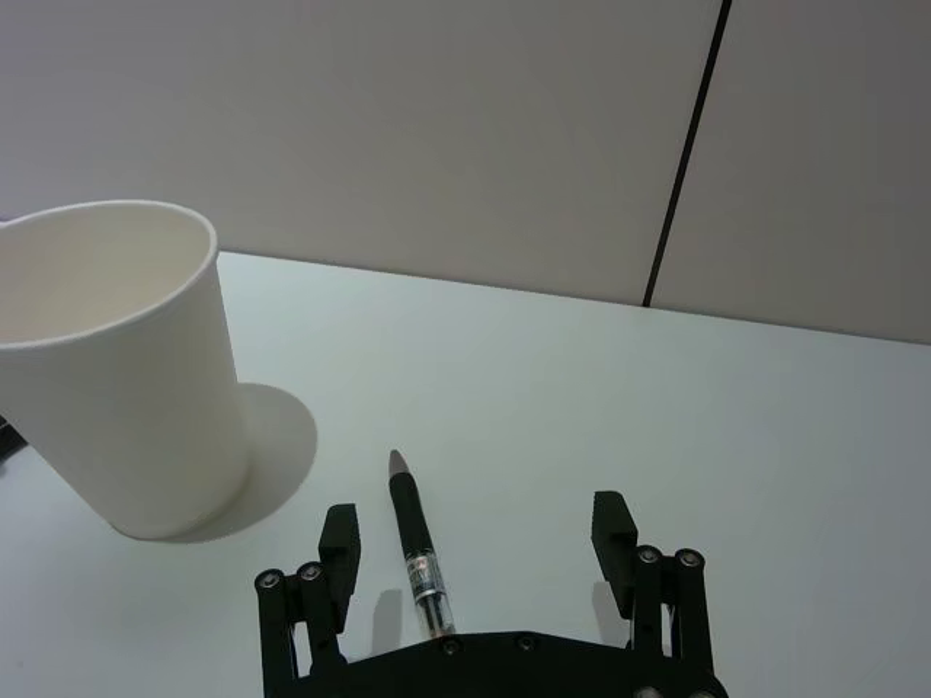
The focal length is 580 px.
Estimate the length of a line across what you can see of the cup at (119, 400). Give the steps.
True size ~ 13.6 cm
Opposite edges: (90, 202), (140, 538)
Size in the image = sqrt((140 - 90)**2 + (538 - 202)**2) = 340 px
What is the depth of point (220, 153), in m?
0.358
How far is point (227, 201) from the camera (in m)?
0.382
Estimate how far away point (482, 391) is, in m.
0.306
